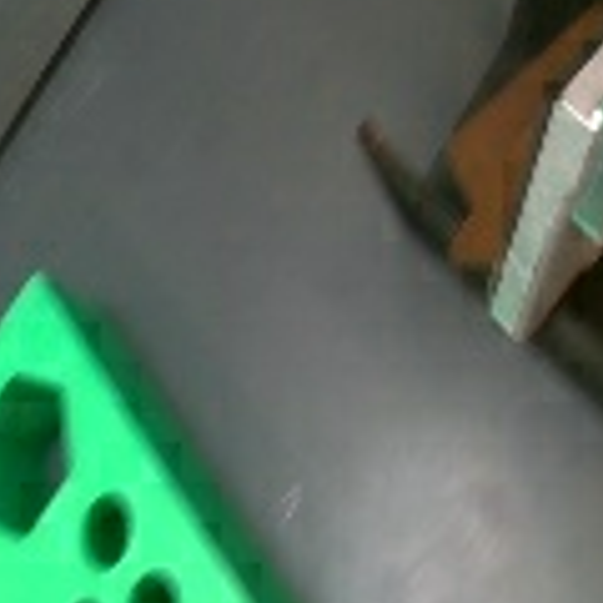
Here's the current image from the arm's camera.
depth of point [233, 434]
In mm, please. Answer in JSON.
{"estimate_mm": 358}
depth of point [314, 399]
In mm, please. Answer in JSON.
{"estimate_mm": 348}
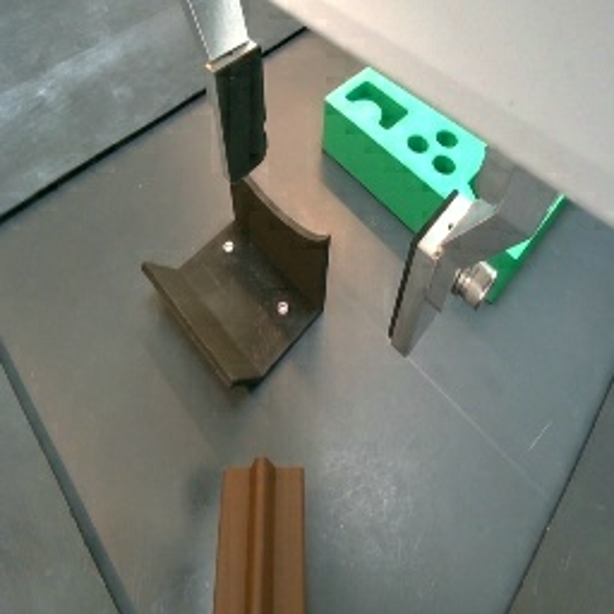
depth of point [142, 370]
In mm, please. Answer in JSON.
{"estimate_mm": 316}
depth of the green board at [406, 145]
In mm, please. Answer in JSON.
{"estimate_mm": 371}
